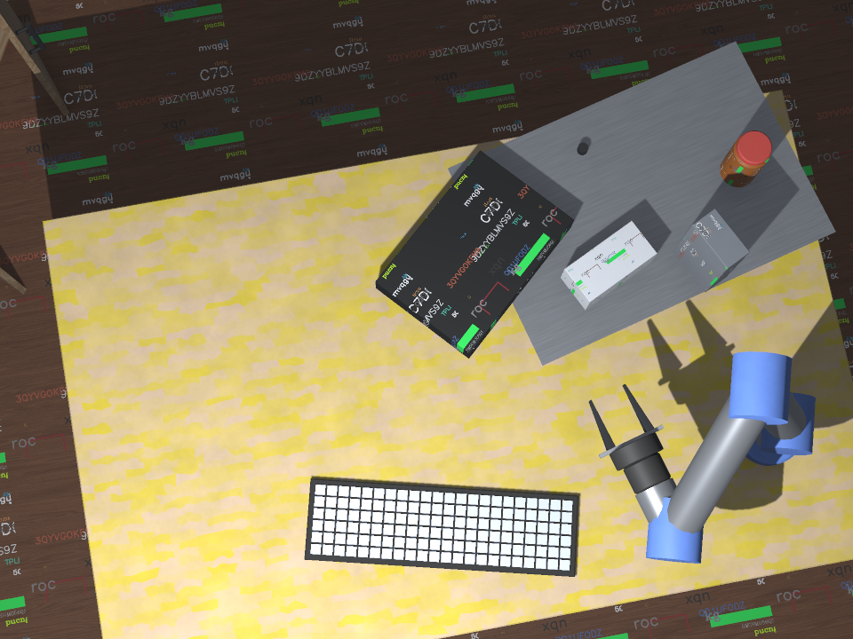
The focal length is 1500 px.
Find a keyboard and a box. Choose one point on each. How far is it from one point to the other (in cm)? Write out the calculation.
Keyboard: pixel (442, 527), depth ≈ 240.7 cm
Box: pixel (608, 264), depth ≈ 243.5 cm
Offset across the image ≈ 50.3 cm
Depth offset = 243.5 - 240.7 = 2.8 cm
Total distance = sqrt(offset across the image^2 + depth offset^2) = sqrt(50.3^2 + 2.8^2) = 50.4 cm
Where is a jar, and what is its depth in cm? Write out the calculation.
Pixel: (745, 159)
Edge pixels: (732, 147), (760, 170)
Apparent span = sqrt((760 - 732)^2 + (170 - 147)^2) = 36 px
Physical span ≈ 5.9 cm
Depth = focal length * physical span / apparent span = 1500 * 5.9 / 36 = 245.8 cm
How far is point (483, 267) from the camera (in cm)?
244.7
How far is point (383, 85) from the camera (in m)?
3.486
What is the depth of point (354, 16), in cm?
351.7
